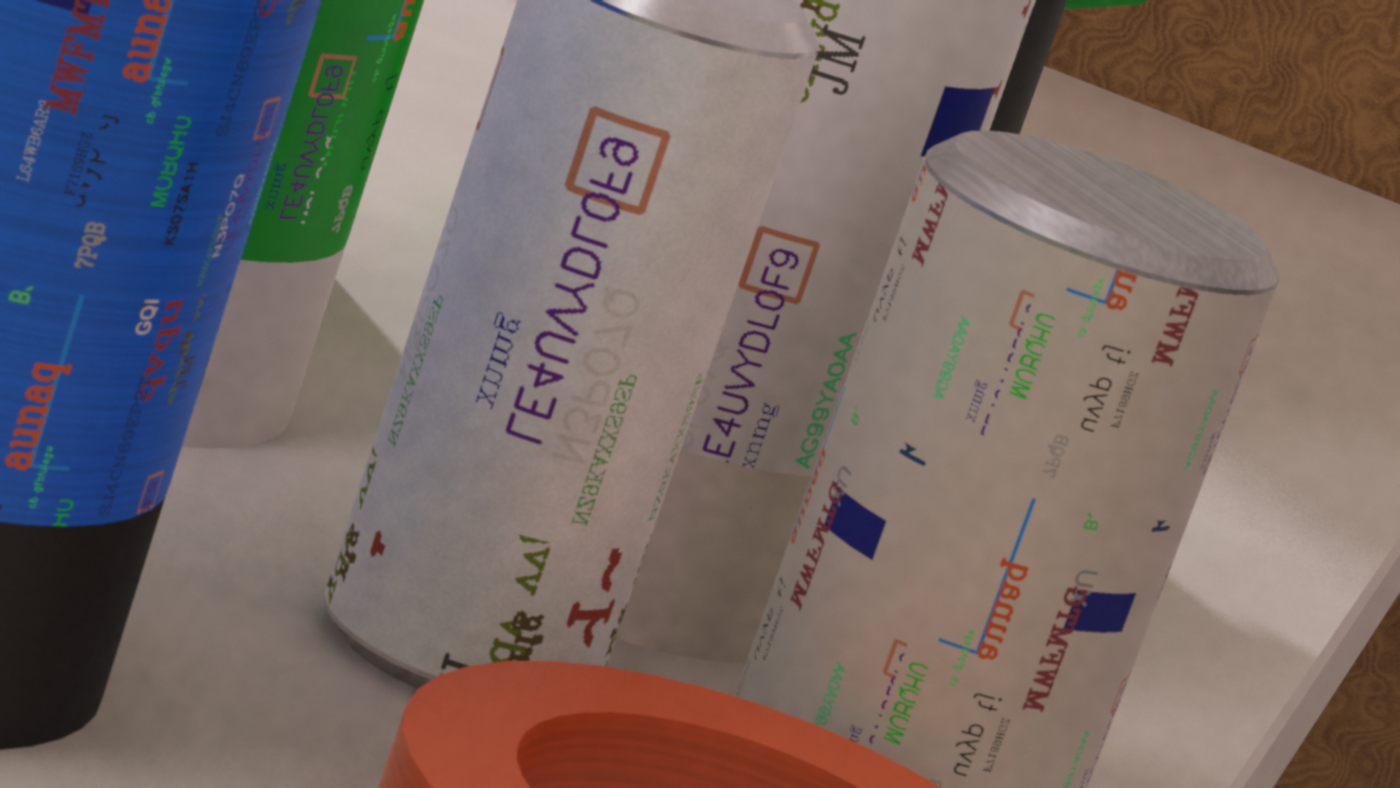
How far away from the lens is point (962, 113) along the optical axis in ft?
2.954

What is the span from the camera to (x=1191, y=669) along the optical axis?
1.015 meters

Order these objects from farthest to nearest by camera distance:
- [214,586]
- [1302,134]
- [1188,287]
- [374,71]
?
[1302,134] > [374,71] > [214,586] > [1188,287]

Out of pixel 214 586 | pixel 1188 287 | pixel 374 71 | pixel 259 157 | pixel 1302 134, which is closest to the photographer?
pixel 259 157

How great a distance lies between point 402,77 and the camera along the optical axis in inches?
50.40

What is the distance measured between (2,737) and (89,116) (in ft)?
0.351

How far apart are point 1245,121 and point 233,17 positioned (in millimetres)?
864

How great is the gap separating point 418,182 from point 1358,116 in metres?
0.467

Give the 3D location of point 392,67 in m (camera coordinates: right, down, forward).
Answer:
(-0.060, -0.064, 0.940)

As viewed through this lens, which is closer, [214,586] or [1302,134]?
[214,586]

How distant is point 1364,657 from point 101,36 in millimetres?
925

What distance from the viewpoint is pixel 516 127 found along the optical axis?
2.730 ft

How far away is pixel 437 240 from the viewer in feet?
3.740

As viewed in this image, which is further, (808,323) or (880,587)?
(808,323)

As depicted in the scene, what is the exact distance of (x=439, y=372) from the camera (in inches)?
33.23

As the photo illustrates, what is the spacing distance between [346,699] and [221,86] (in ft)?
0.466

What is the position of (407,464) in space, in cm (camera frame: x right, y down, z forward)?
(-5.2, 1.3, 84.9)

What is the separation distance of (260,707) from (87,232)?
0.118 metres

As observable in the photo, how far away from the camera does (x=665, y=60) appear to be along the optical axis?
81.9cm

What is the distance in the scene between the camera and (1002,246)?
819 mm

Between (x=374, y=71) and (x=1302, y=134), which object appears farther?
(x=1302, y=134)

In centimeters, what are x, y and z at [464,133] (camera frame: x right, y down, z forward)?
(-6.1, -6.8, 124.5)

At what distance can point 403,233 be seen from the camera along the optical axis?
1.136m
